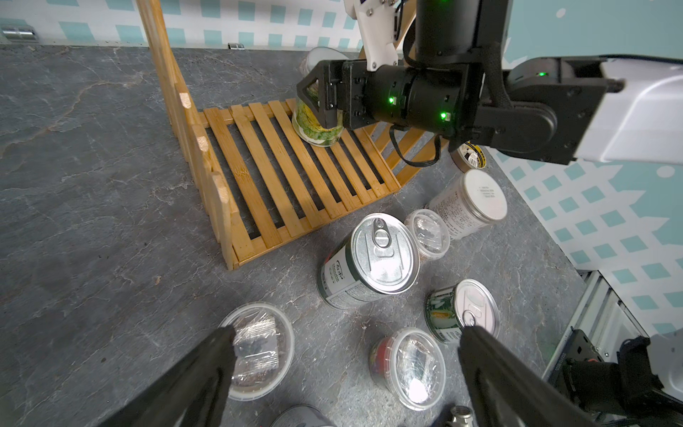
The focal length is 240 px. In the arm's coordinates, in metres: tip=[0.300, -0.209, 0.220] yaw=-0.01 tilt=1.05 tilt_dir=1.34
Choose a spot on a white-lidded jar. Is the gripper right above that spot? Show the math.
White-lidded jar: at (470, 205)
Where the gripper would land: (287, 351)
Gap right in the picture ≈ 0.239 m
Gap up in the picture ≈ 0.175 m
Picture right, in the arm's axes = (cos(yaw), sin(yaw)) = (cos(-0.01), sin(-0.01)) = (1.000, -0.010)
Picture up, in the arm's axes = (-sin(yaw), cos(yaw)) = (0.010, 1.000)
Move = gap right × picture right + gap up × picture up = 0.239 × (1.000, -0.010) + 0.175 × (0.010, 1.000) = (0.241, 0.173) m
Goal = tip + move = (0.300, -0.209) + (0.241, 0.173) = (0.541, -0.036) m
Length of the move = √(0.241² + 0.173²) = 0.297 m
Lined up (within 0.02 m)? 0.297 ≥ 0.02, so no
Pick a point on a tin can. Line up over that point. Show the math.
Tin can: at (461, 306)
Where the gripper would land: (287, 351)
Gap right in the picture ≈ 0.219 m
Gap up in the picture ≈ 0.050 m
Picture right, in the arm's axes = (cos(yaw), sin(yaw)) = (cos(-0.01), sin(-0.01)) = (1.000, -0.010)
Picture up, in the arm's axes = (-sin(yaw), cos(yaw)) = (0.010, 1.000)
Move = gap right × picture right + gap up × picture up = 0.219 × (1.000, -0.010) + 0.050 × (0.010, 1.000) = (0.220, 0.048) m
Goal = tip + move = (0.300, -0.209) + (0.220, 0.048) = (0.520, -0.161) m
Length of the move = √(0.220² + 0.048²) = 0.225 m
Lined up before moving (within 0.02 m)? 0.225 ≥ 0.02, so no
